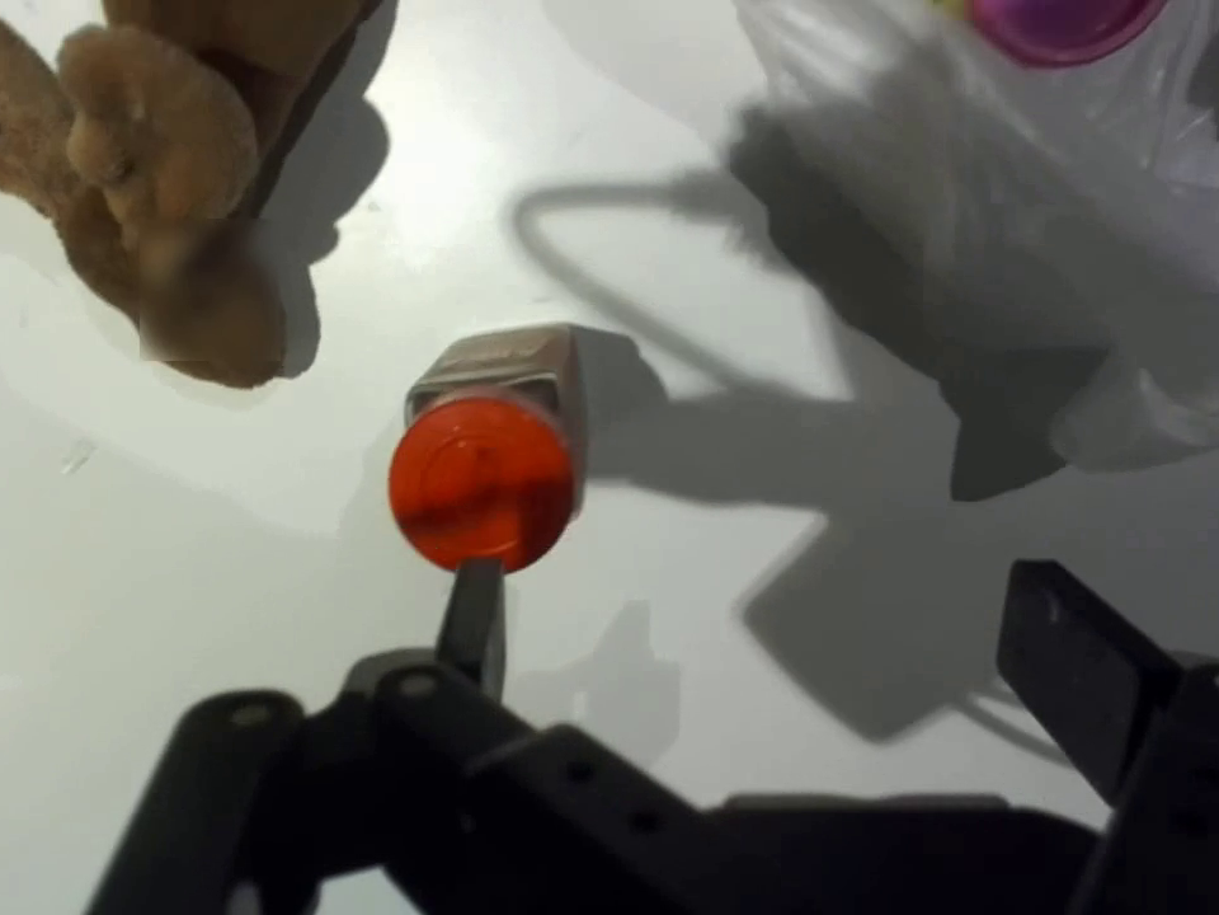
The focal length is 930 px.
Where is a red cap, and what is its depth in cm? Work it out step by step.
Position in the image: (484, 474)
Endpoints: (389, 481), (574, 481)
Apparent span = 574 − 389 = 185 px
Actual span ≈ 3.4 cm
Distance from the camera = focal length × actual span / apparent span = 930 × 3.4 / 185 = 17.1 cm
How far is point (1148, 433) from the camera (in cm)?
25.0
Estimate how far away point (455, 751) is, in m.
0.100
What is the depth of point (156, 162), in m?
0.222
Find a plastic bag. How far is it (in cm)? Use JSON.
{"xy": [1133, 201], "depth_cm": 22.2}
